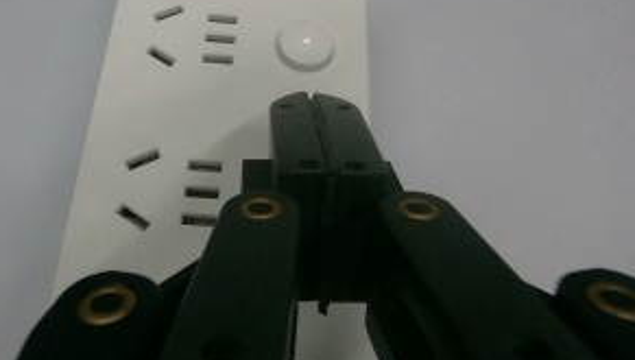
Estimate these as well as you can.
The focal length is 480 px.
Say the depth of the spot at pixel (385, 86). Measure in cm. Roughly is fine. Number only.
16

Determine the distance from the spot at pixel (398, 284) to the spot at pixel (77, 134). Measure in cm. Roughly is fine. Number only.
11

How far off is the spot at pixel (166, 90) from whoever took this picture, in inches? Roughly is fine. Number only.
5

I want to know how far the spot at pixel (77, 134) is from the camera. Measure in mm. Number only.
136

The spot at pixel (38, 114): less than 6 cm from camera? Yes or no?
No.

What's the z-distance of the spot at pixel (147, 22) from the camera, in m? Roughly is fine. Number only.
0.12

